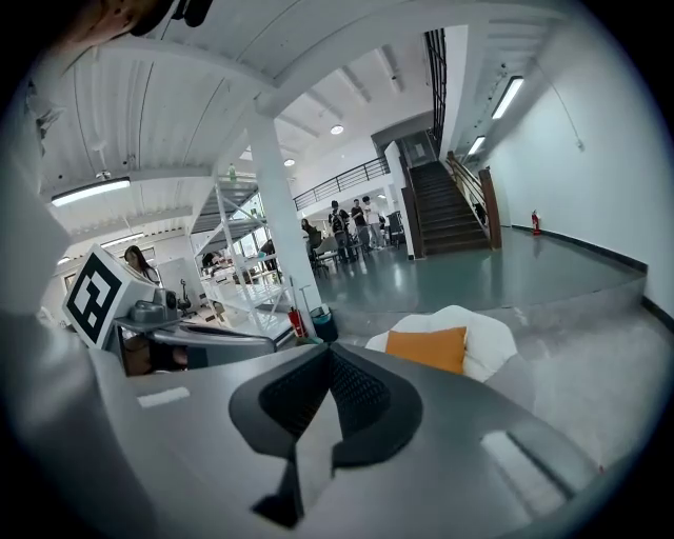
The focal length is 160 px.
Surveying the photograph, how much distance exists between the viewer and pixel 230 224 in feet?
4.42

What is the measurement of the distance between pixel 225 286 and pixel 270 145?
1.83 m

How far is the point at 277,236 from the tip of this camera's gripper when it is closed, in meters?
1.58

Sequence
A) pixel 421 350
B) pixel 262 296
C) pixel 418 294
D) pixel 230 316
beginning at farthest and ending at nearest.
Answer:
pixel 230 316 → pixel 262 296 → pixel 418 294 → pixel 421 350

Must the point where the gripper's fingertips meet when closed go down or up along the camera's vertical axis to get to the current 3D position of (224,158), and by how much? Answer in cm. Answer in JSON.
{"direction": "up", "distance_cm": 162.7}

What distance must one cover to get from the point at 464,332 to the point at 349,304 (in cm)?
120.7

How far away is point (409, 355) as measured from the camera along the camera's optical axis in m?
0.63

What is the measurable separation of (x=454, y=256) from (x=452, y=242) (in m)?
0.46

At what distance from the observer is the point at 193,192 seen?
2.49 metres

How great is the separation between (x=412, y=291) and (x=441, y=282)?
0.35 m

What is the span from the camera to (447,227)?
2.73 meters

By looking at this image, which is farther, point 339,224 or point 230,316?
point 339,224

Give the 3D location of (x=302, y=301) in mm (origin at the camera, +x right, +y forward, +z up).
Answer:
(-319, 1593, -368)

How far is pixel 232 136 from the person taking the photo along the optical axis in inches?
61.58

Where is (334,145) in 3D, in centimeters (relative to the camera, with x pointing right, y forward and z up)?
(2.7, 629.5, 552.7)

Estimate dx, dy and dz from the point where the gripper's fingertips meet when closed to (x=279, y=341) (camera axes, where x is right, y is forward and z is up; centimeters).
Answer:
(-59.9, 152.3, -79.6)

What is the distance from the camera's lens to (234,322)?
2038 millimetres

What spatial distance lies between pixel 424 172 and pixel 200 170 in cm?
623.4

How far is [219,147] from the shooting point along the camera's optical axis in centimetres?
173.5

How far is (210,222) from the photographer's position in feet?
6.84

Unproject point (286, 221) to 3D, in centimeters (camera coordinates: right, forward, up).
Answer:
(-48.2, 157.0, 45.6)

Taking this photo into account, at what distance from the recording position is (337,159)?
6560 mm

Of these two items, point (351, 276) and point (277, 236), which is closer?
point (277, 236)

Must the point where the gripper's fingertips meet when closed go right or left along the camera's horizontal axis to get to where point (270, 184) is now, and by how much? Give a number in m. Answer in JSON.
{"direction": "left", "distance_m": 0.645}

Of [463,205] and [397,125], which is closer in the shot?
[463,205]

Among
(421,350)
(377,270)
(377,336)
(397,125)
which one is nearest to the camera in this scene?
(421,350)

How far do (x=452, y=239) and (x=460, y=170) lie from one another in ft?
6.52
